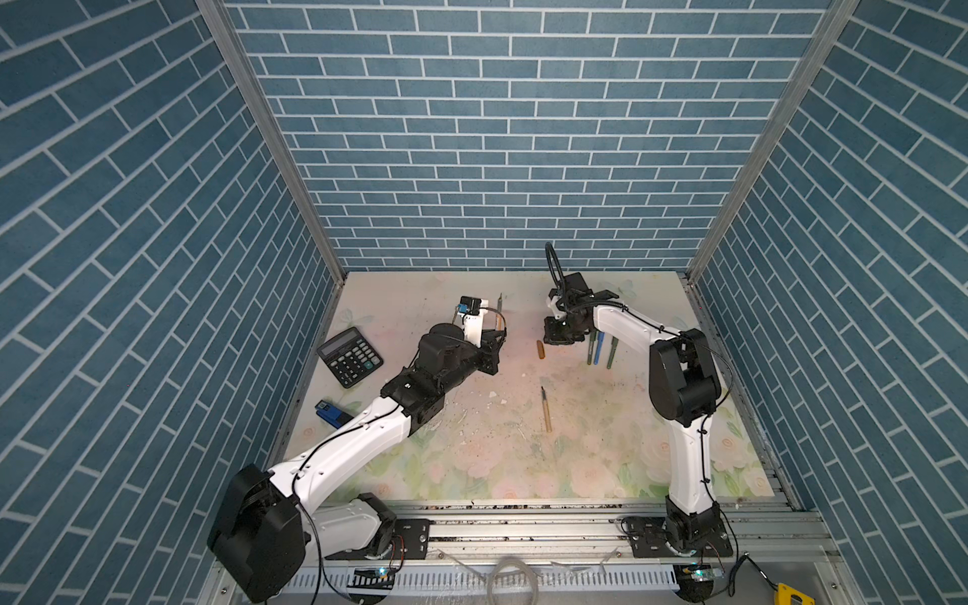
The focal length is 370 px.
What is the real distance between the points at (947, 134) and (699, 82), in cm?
42.8
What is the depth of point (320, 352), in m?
1.002
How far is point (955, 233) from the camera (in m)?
0.543
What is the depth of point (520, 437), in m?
0.892
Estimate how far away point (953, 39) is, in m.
0.547
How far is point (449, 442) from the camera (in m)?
0.881
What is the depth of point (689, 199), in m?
1.061
